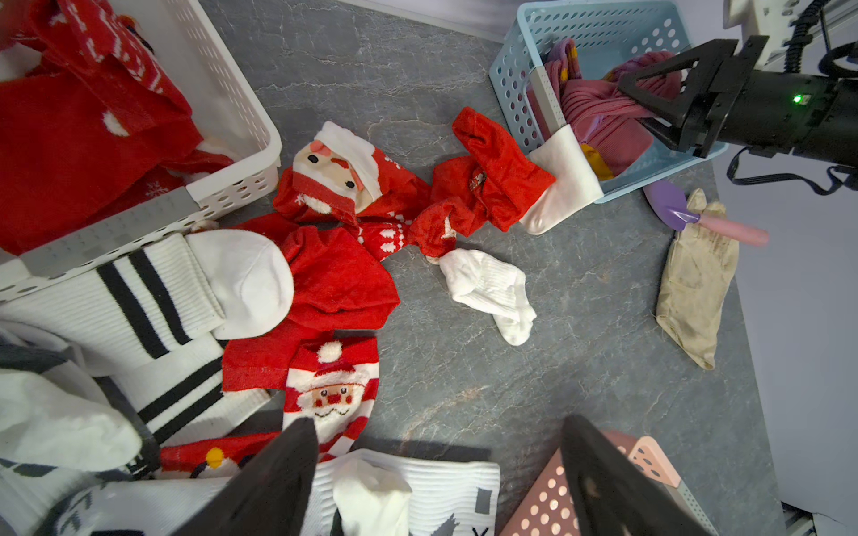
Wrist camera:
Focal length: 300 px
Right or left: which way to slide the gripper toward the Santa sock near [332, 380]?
left
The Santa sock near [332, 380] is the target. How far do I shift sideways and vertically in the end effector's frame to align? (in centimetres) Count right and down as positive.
(-8.6, 11.1)
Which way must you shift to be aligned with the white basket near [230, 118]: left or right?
left
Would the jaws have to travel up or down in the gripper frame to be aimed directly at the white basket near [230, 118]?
up
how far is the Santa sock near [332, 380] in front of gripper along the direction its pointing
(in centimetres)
12.5
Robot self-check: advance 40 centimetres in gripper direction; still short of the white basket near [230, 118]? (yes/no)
No.
